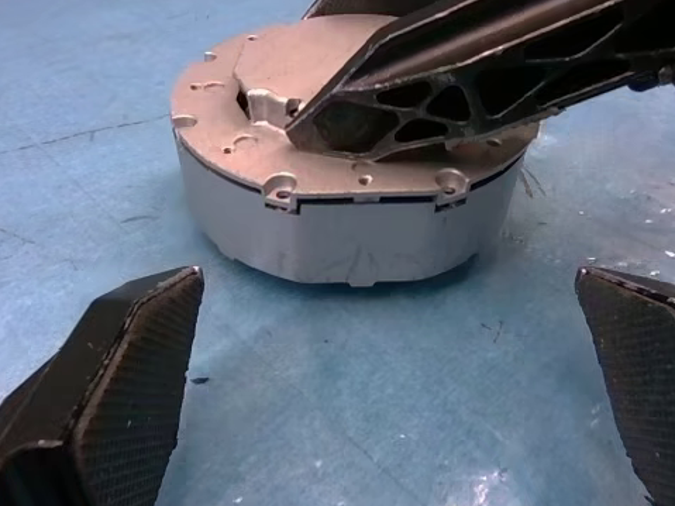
When the point at column 479, row 309 and the point at column 616, row 66 are compared by camera distance, the farther is the point at column 479, row 309.
Measured from the camera, the motor housing at column 345, row 229 is 4.8 inches away.
The distance between the lens and the point at column 423, row 52 is 3.7 inches.
The image puts the point at column 303, row 350 at a depth of 5.0 inches.
Of the point at column 89, row 384 and the point at column 543, row 299, the one with the larger depth is the point at column 543, row 299.
